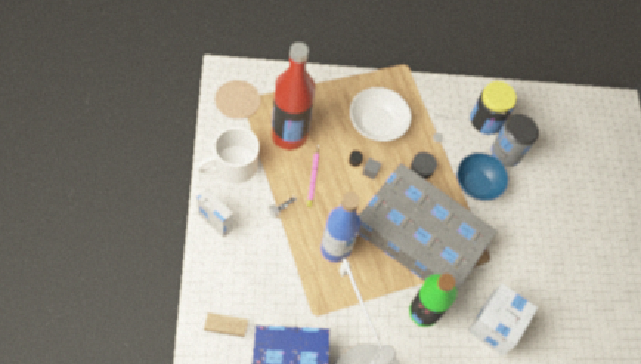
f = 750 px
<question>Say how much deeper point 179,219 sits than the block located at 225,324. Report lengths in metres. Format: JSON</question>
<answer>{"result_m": 0.77}</answer>
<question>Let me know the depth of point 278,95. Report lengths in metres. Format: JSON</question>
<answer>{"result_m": 1.41}</answer>
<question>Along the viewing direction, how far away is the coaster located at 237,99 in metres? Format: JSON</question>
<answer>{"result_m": 1.61}</answer>
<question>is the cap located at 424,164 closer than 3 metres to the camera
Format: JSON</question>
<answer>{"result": true}</answer>
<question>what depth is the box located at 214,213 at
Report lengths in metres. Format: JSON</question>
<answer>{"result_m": 1.40}</answer>
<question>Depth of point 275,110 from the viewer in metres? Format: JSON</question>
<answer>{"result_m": 1.47}</answer>
